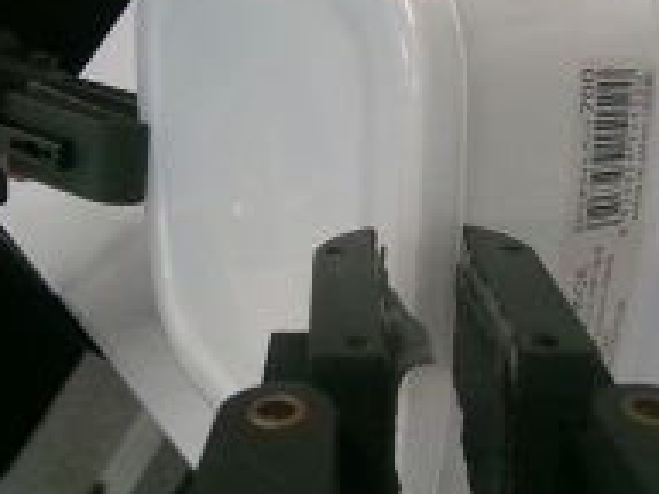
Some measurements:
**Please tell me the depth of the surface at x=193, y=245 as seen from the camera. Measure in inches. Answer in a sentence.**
It's 8.1 inches away.

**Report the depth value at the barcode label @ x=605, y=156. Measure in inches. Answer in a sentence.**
I'd estimate 5.9 inches.

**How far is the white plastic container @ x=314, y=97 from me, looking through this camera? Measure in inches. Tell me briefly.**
Estimated at 6.0 inches.

